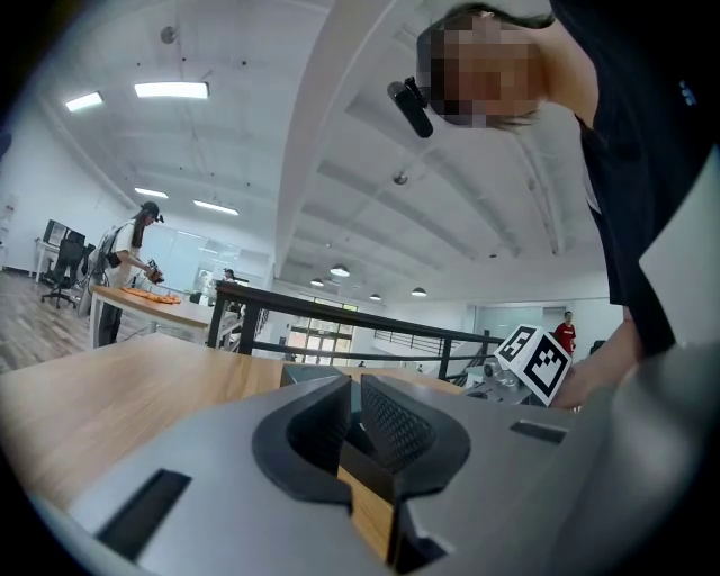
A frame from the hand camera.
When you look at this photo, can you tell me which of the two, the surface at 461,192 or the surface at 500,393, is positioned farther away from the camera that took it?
The surface at 461,192 is further.
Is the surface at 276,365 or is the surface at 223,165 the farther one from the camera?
The surface at 223,165 is more distant.
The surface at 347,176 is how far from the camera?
I'd estimate 3.10 m.
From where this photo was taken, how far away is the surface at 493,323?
About 5.49 m.
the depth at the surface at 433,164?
The camera is 2.28 m from the surface at 433,164.
